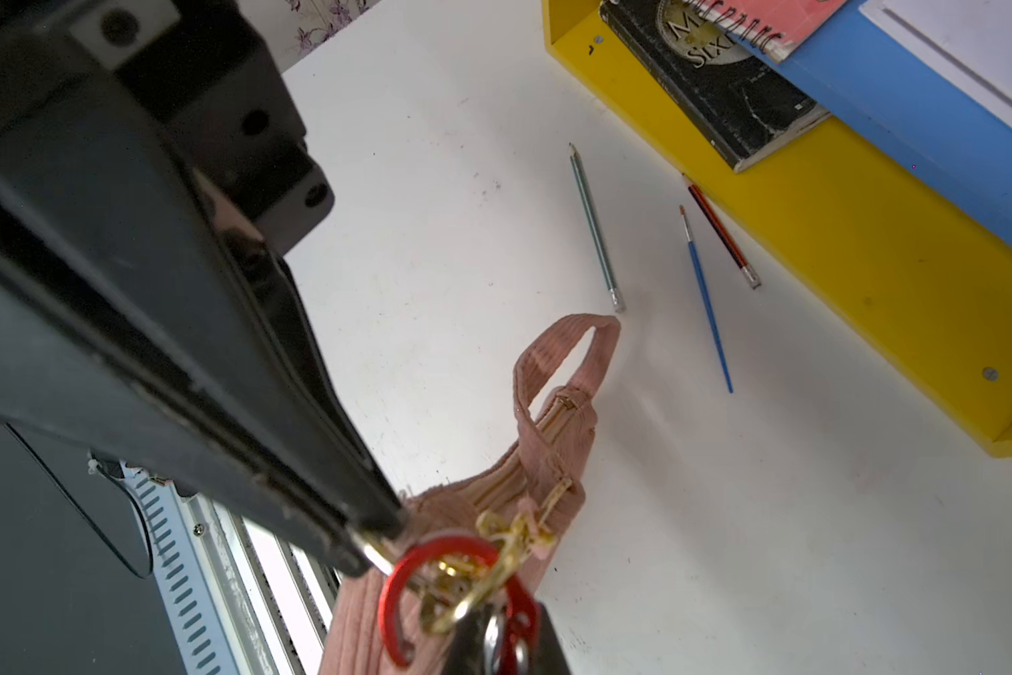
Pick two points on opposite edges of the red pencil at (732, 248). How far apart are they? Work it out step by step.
Actual size ~ 10.6 cm
Edge pixels: (689, 182), (757, 286)
Apparent size = sqrt((757 - 689)**2 + (286 - 182)**2) = 124 px
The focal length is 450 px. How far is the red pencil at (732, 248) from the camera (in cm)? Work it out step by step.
Distance = focal length * actual size / apparent size = 450 * 10.6 / 124 = 38.5 cm
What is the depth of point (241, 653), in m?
0.371
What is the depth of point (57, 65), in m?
0.065
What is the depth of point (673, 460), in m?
0.354
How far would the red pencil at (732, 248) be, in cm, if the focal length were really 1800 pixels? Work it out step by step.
Distance = focal length * actual size / apparent size = 1800 * 10.6 / 124 = 153.9 cm
